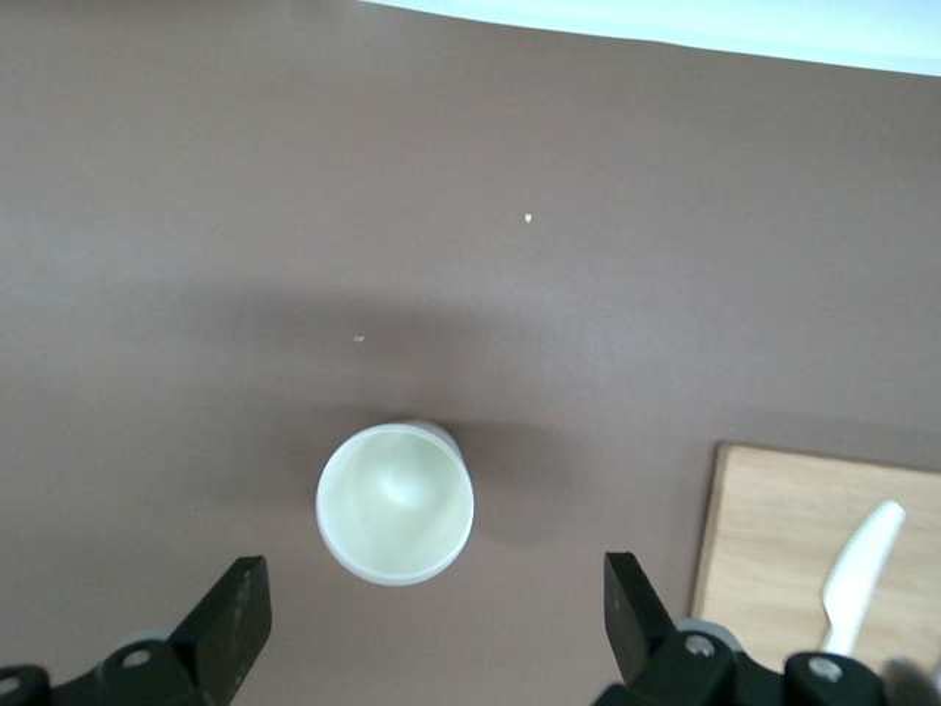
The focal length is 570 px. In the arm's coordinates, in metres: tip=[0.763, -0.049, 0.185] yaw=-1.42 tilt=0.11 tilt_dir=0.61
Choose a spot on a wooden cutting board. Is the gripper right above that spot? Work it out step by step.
Wooden cutting board: pixel (785, 511)
Spot straight below the gripper: (461, 471)
Gap right in the image ≈ 0.188 m
Gap up in the image ≈ -0.038 m
Image right, in the arm's axes = (cos(yaw), sin(yaw)) = (cos(-1.42), sin(-1.42)) = (0.150, -0.989)
Image up, in the arm's axes = (-sin(yaw), cos(yaw)) = (0.989, 0.150)
Move = gap right × image right + gap up × image up = 0.188 × (0.150, -0.989) + (-0.038) × (0.989, 0.150) = (-0.009, -0.192) m
Goal = tip + move = (0.763, -0.049) + (-0.009, -0.192) = (0.754, -0.241) m
Distance to move = √((-0.009)² + (-0.192)²) = 0.192 m
Lined up (within 0.02 m)? 0.192 ≥ 0.02, so no
